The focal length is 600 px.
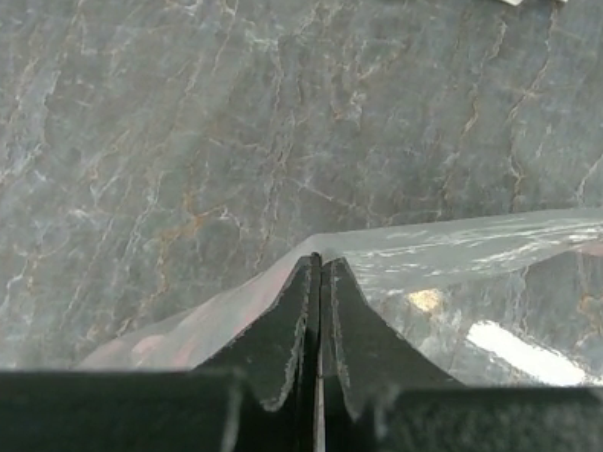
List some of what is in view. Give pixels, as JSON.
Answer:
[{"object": "bag film", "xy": [503, 246]}]

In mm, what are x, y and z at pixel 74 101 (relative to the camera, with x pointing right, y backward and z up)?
(-169, -448, 93)

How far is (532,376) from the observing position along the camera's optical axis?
0.387 m

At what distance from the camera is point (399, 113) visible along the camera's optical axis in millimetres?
441

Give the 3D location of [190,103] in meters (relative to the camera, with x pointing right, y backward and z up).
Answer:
(-0.083, -0.446, 0.092)

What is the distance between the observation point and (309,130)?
43.8 centimetres

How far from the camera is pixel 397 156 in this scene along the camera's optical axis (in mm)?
431

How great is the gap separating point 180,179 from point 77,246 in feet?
0.274

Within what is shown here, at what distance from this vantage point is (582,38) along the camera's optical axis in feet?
1.499

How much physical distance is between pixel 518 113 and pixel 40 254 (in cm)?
35.7

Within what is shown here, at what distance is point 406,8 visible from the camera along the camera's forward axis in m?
0.467

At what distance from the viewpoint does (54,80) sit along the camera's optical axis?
45.4 cm

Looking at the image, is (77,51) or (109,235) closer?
(109,235)

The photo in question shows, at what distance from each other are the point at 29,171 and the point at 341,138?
22.5cm

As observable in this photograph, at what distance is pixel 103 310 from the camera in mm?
404

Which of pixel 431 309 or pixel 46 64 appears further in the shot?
pixel 46 64

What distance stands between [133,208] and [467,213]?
235mm
